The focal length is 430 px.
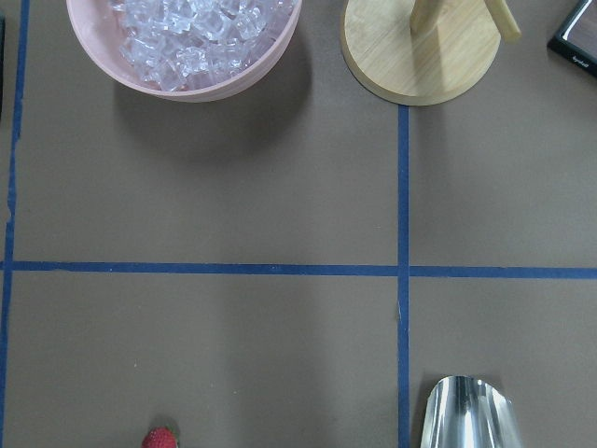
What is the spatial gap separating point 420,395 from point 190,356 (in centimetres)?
22.0

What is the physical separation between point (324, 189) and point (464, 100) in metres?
0.158

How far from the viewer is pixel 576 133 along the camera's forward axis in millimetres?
399

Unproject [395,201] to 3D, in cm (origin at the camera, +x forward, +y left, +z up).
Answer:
(41.1, -9.2, 2.0)

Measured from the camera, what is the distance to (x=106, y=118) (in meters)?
0.445

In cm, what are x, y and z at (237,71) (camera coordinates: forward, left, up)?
(38.1, 5.5, 13.4)

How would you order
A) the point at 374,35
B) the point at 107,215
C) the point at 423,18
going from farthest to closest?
the point at 107,215 → the point at 374,35 → the point at 423,18

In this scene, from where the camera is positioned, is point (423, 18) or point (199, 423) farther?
point (199, 423)

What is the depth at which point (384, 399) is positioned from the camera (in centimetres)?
40.0

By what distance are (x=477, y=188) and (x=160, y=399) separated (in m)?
0.365

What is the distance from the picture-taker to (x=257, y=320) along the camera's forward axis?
1.367 ft

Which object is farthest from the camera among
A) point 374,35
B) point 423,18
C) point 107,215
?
point 107,215

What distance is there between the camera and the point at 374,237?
0.411 meters

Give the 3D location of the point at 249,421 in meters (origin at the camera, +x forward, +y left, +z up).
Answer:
(0.411, 0.048, -0.190)

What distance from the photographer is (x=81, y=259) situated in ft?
1.437

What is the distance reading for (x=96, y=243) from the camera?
1.435ft

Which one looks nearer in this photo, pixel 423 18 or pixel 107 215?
pixel 423 18

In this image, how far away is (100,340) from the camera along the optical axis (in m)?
0.431

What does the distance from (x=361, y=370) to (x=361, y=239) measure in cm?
12.2

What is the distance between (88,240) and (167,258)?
0.282 ft

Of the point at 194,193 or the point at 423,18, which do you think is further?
the point at 194,193

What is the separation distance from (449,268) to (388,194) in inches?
3.50

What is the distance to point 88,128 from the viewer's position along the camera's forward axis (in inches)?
17.58
